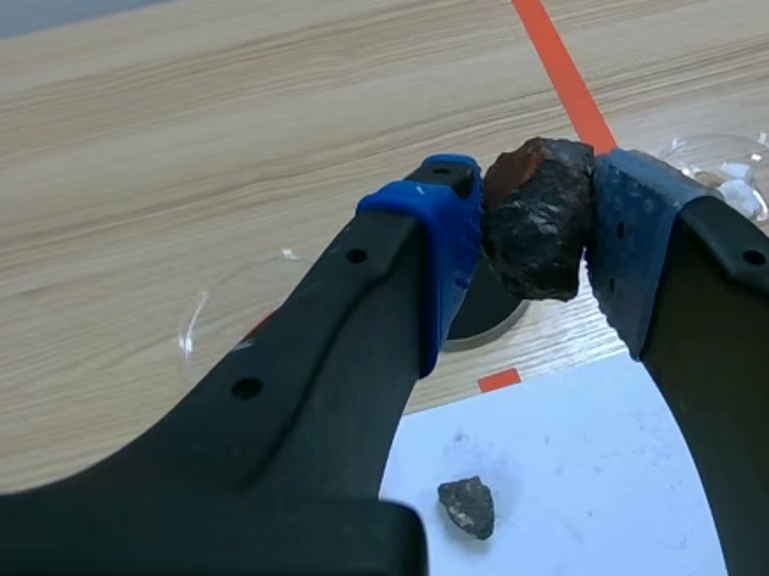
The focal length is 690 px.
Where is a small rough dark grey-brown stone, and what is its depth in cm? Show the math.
Pixel: (466, 499)
Edge pixels: (449, 514), (493, 505)
Apparent size = sqrt((493 - 449)**2 + (514 - 505)**2) = 45 px
Physical size ~ 1.9 cm
Distance from the camera = focal length * physical size / apparent size = 690 * 1.9 / 45 = 29.1 cm
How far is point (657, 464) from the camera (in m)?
0.306
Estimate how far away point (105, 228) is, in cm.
41.4
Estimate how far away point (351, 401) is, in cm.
9.1
